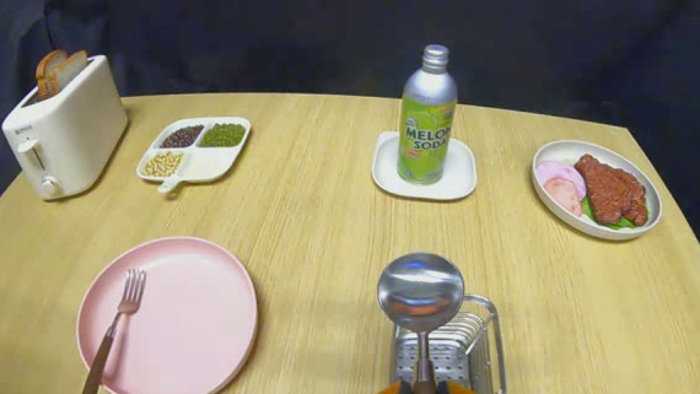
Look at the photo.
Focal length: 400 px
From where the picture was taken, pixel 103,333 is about 33.9 centimeters away.
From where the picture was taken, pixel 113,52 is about 77.8 centimeters away.
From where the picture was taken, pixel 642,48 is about 54.9 centimeters away.
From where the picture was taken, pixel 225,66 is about 76.9 centimeters away.
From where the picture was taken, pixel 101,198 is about 50.7 centimeters away.
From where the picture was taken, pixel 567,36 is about 58.0 centimeters away.
